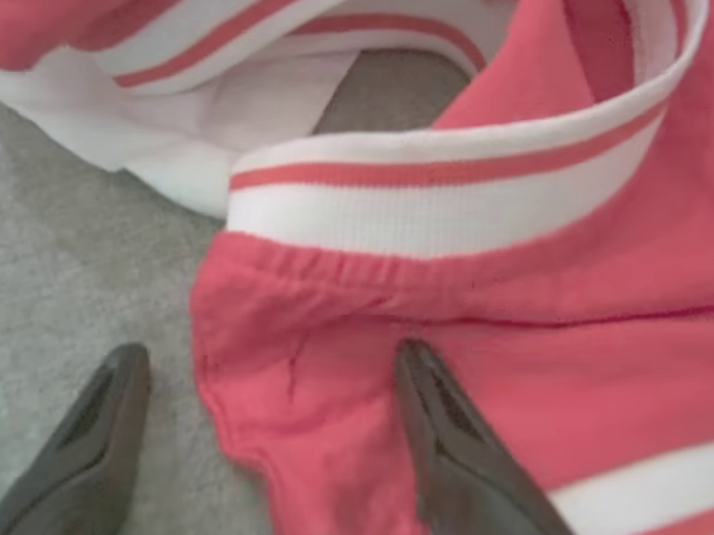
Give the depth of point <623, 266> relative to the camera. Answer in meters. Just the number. 0.110
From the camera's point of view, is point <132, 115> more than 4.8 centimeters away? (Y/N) Y
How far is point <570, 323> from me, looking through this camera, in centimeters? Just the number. 10.8
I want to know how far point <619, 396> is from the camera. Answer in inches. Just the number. 4.0
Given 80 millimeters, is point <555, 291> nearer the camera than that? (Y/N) N
